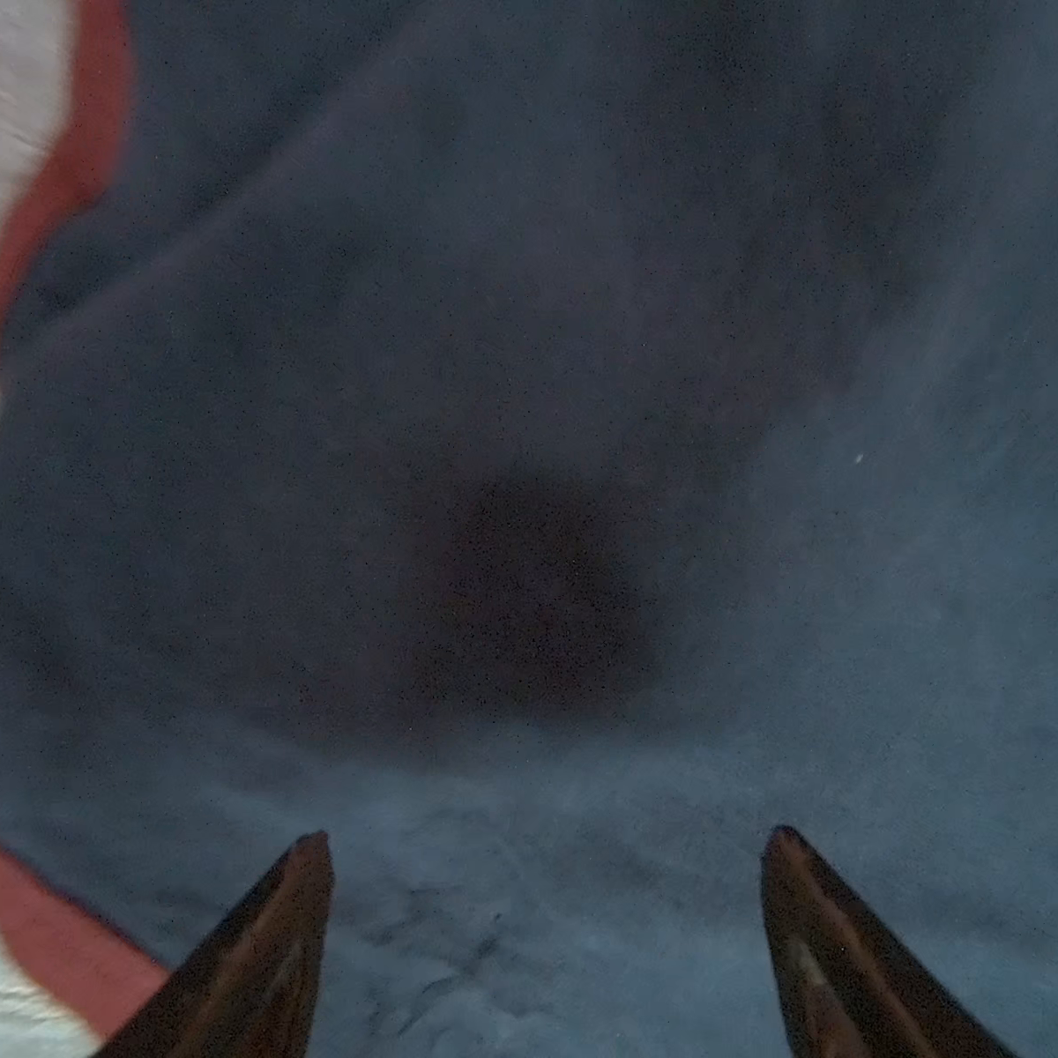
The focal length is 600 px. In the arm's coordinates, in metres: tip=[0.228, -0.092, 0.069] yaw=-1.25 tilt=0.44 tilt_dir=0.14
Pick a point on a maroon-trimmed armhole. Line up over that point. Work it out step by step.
Maroon-trimmed armhole: pixel (68, 931)
Spot straight below the gripper: (523, 733)
Offset right in the picture ≈ -0.101 m
Offset up in the picture ≈ -0.033 m
Picture right, in the arm's axes = (cos(yaw), sin(yaw)) = (cos(-1.25), sin(-1.25)) = (0.315, -0.949)
Picture up, in the arm's axes = (-sin(yaw), cos(yaw)) = (0.949, 0.315)
Move = offset right × picture right + offset up × picture up = -0.101 × (0.315, -0.949) + (-0.033) × (0.949, 0.315) = (-0.063, 0.085) m
Goal = tip + move = (0.228, -0.092) + (-0.063, 0.085) = (0.165, -0.007) m
Length of the move = √((-0.063)² + 0.085²) = 0.106 m
Lined up before moving (within 0.02 m)? 0.106 ≥ 0.02, so no
